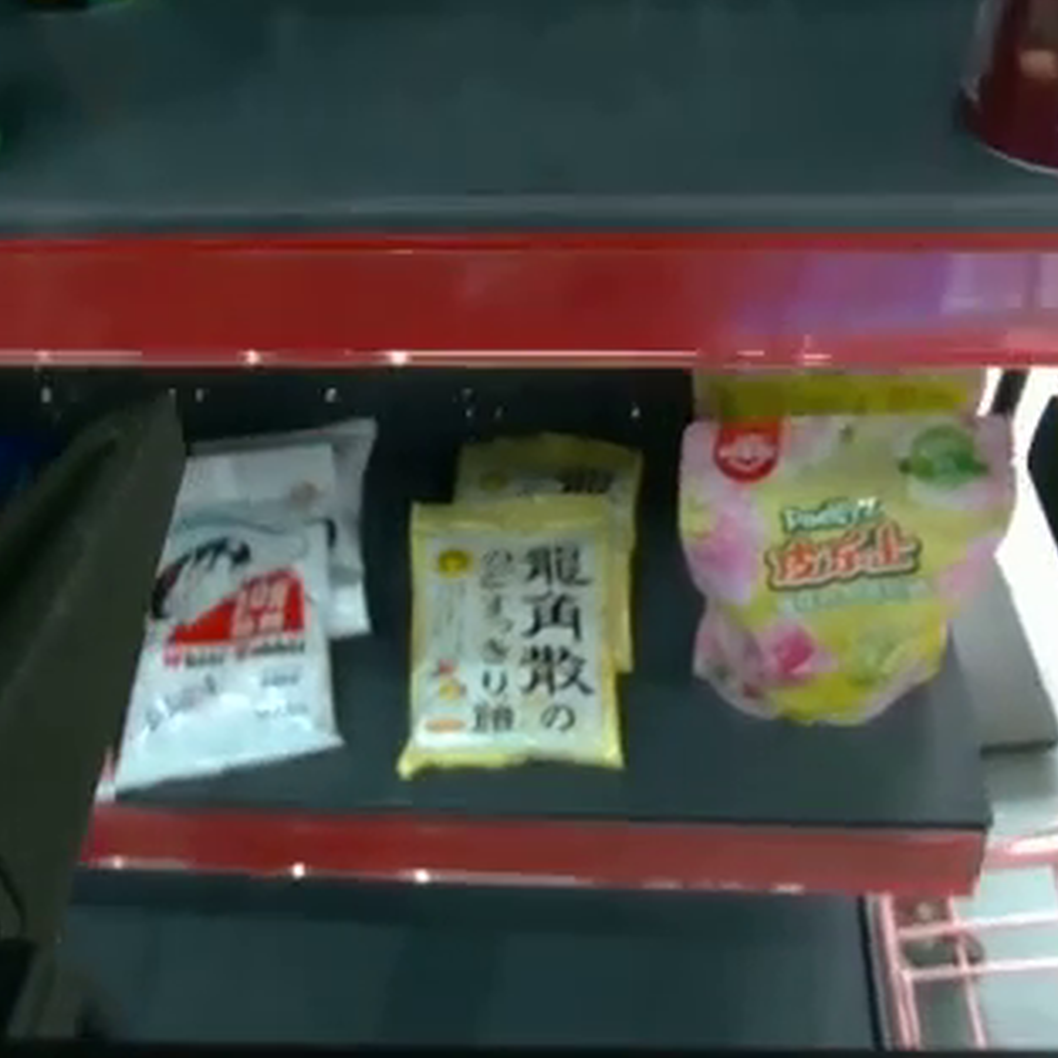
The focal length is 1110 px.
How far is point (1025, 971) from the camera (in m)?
1.095
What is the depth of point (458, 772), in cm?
66.3
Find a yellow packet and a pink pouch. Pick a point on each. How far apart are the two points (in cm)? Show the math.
Yellow packet: pixel (522, 640), depth ≈ 69.6 cm
Pink pouch: pixel (826, 552), depth ≈ 59.3 cm
Difference across the image ≈ 17.4 cm
Depth difference = 69.6 - 59.3 = 10.3 cm
Total distance = sqrt(difference across the image^2 + depth difference^2) = sqrt(17.4^2 + 10.3^2) = 20.2 cm
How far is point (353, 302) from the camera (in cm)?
33.4
